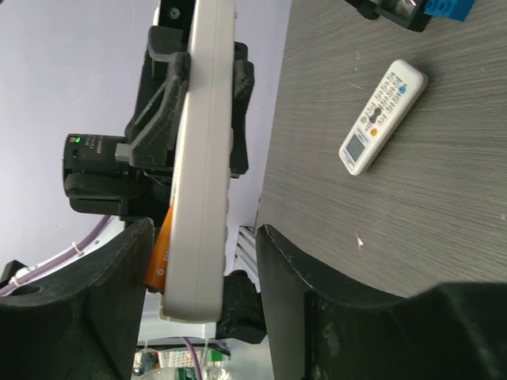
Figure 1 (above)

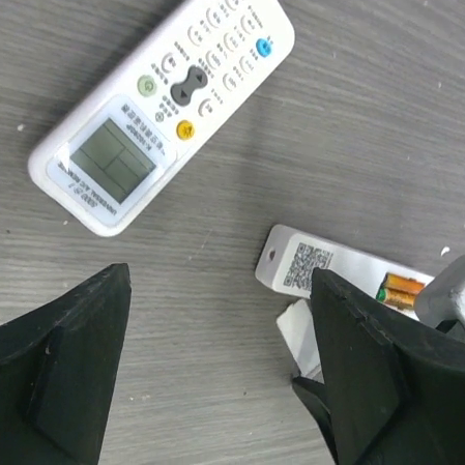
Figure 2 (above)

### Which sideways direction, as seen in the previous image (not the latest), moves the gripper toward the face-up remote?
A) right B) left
A)

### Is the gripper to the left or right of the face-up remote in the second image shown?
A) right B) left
A)

